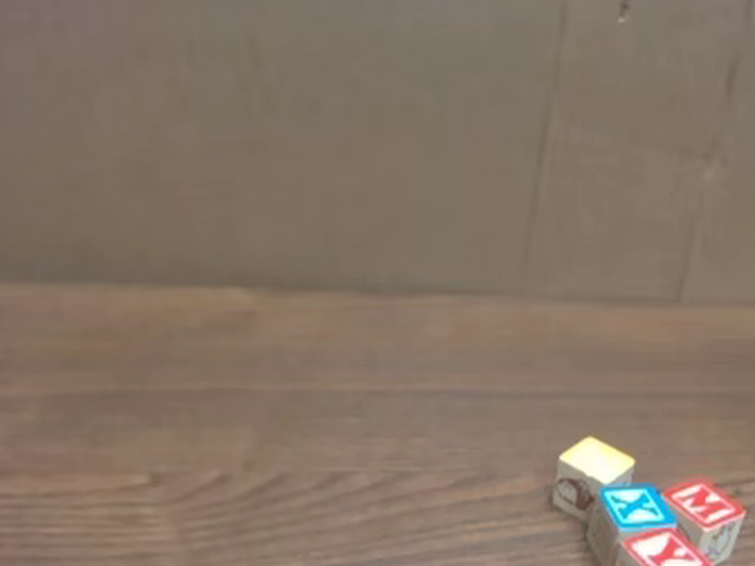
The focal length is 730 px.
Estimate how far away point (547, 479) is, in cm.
40.8
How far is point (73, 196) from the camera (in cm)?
56.1
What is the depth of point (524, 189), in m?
0.595
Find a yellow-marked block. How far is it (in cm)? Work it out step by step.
Position in the image: (596, 466)
Endpoints: (554, 504), (616, 449)
Size in the image = √((616 − 554)² + (504 − 449)²) = 83 px
Physical size ≈ 4.3 cm
Distance from the camera = focal length × physical size / size in the image = 730 × 4.3 / 83 = 37.8 cm
